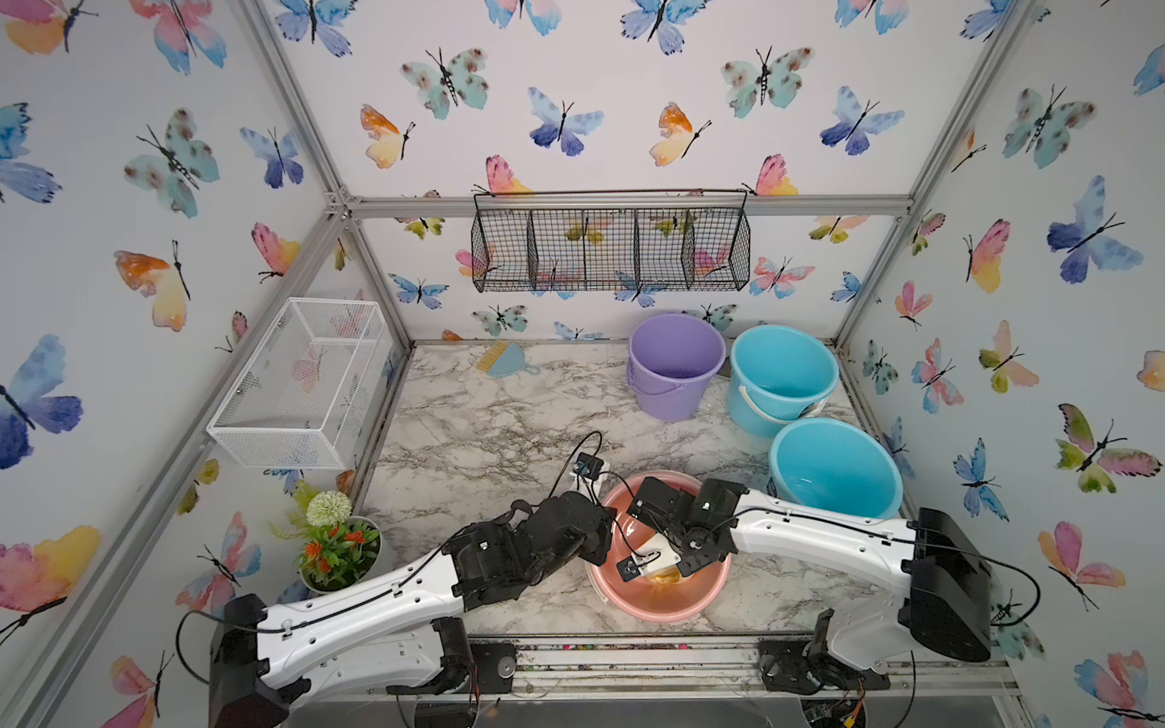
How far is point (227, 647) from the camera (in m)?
0.46
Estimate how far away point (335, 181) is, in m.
0.91
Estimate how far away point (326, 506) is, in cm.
75.8
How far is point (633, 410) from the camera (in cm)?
109.3
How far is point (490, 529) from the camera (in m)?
0.53
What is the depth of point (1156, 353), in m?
0.55
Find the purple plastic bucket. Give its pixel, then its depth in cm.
(670, 376), 92.8 cm
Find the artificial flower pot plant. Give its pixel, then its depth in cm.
(338, 543), 71.8 cm
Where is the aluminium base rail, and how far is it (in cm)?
(665, 667), 76.8 cm
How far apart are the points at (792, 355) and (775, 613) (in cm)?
50.4
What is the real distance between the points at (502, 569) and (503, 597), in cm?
3.7
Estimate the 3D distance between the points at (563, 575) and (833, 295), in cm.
93.5
